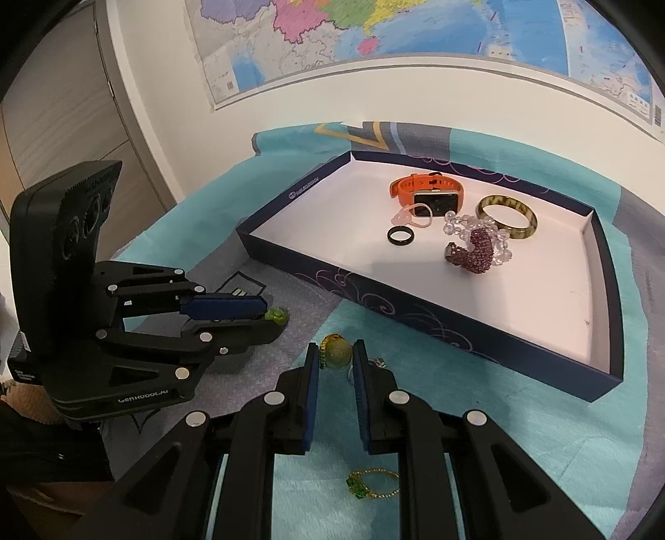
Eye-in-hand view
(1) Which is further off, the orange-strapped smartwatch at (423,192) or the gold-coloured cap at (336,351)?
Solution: orange-strapped smartwatch
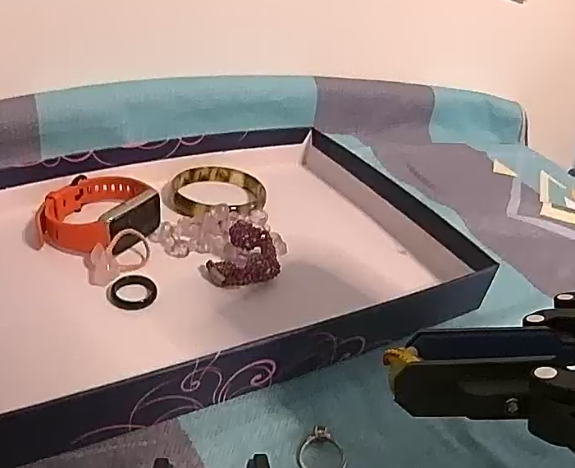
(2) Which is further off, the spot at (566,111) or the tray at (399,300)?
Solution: spot at (566,111)
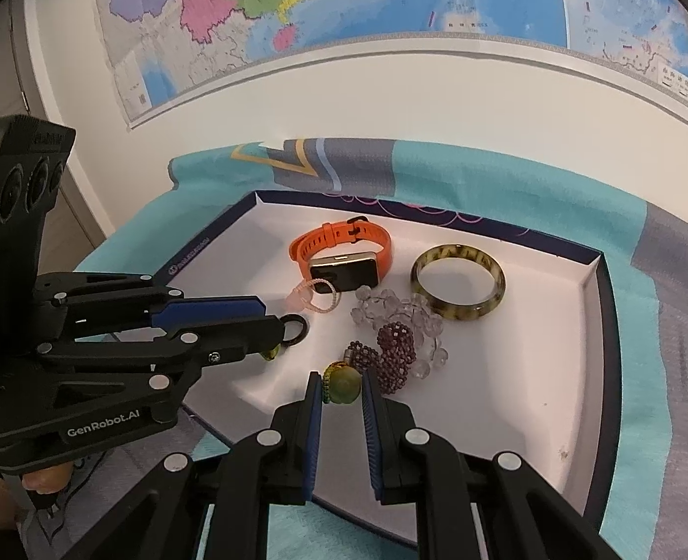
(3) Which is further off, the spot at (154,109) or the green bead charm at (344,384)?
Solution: spot at (154,109)
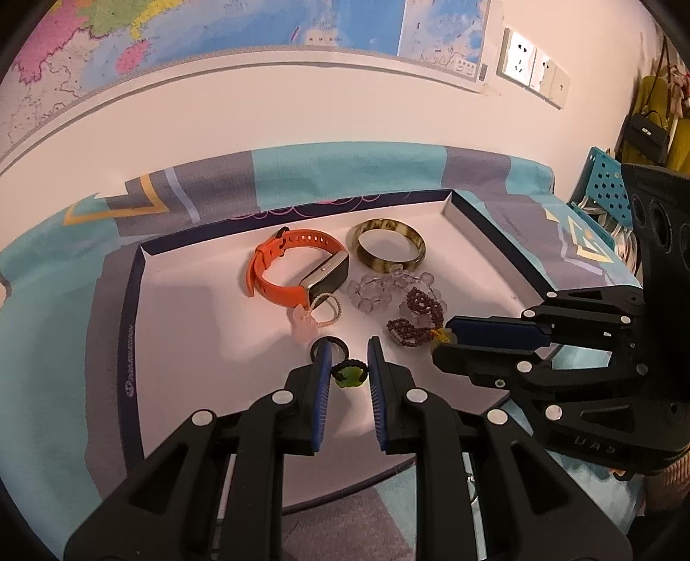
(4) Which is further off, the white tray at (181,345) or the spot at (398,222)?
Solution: spot at (398,222)
